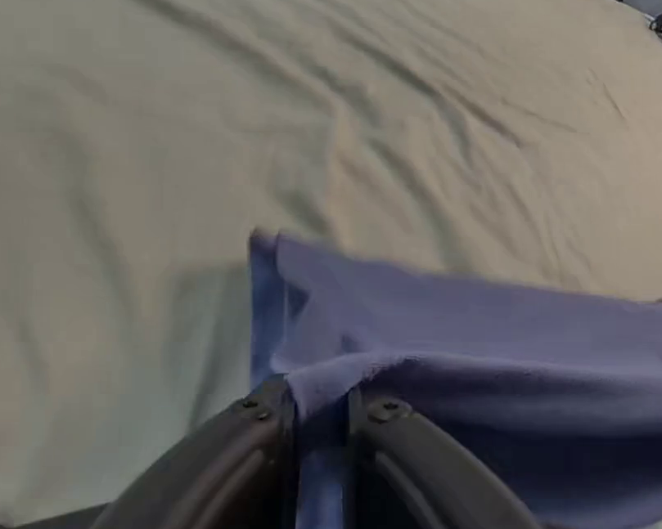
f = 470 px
Does point column 173, row 217 fall at a range of less than 10 centimetres from the camera?
A. No
B. Yes
Answer: A. No
So how far away from us is point column 92, row 219 in this picture?
A. 22 centimetres
B. 44 centimetres
Answer: A. 22 centimetres
Which one is closer up, point column 163, row 342 or point column 556, row 216?
A. point column 163, row 342
B. point column 556, row 216
Answer: A. point column 163, row 342
